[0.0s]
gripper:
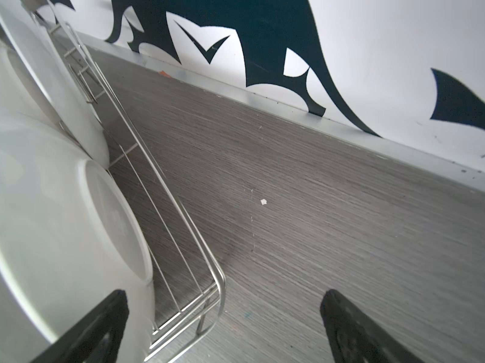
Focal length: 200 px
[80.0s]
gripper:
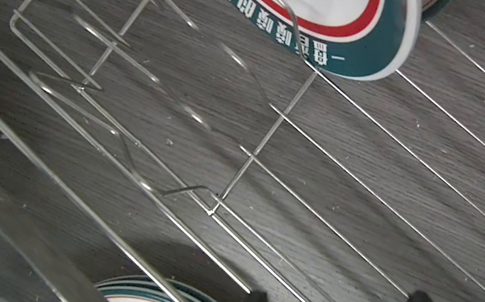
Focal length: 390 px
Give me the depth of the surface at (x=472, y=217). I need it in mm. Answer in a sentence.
From the lens, the surface at (x=472, y=217) is about 226 mm away.
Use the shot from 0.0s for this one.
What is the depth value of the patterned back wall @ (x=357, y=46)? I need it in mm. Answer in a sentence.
The scene depth at the patterned back wall @ (x=357, y=46) is 202 mm.
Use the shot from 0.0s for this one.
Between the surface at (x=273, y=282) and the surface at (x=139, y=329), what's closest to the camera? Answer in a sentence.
Of the surface at (x=273, y=282) and the surface at (x=139, y=329), the shallower in depth is the surface at (x=139, y=329).
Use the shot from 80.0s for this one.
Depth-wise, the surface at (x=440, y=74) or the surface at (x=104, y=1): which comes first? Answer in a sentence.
Between the surface at (x=440, y=74) and the surface at (x=104, y=1), the lens is nearest to the surface at (x=440, y=74).
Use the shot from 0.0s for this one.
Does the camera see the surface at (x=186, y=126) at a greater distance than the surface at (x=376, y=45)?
yes
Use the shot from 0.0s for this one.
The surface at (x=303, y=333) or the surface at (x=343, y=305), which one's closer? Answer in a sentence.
When the surface at (x=343, y=305) and the surface at (x=303, y=333) are compared by distance to the camera, the closer is the surface at (x=343, y=305).
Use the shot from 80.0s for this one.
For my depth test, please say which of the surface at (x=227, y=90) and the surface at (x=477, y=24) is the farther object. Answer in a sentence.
Of the two, the surface at (x=227, y=90) and the surface at (x=477, y=24), the farther is the surface at (x=227, y=90).
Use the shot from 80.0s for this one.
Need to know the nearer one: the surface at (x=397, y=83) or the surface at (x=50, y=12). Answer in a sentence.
From the camera's viewpoint, the closer of the surface at (x=397, y=83) and the surface at (x=50, y=12) is the surface at (x=397, y=83).
